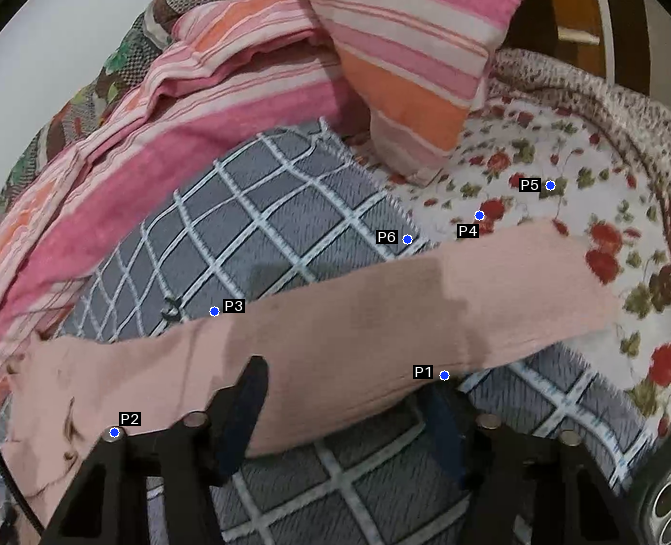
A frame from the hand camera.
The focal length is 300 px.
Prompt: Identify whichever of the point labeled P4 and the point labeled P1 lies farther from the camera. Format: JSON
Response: {"answer": "point labeled P4"}

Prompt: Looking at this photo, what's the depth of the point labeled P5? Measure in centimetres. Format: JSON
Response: {"answer_cm": 14.1}

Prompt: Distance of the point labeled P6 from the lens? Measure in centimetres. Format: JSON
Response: {"answer_cm": 16.2}

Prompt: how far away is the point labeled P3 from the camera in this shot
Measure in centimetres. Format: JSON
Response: {"answer_cm": 17.8}

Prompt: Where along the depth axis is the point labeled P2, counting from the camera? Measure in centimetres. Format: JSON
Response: {"answer_cm": 6.0}

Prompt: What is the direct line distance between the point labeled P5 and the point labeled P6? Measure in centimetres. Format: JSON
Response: {"answer_cm": 10.0}

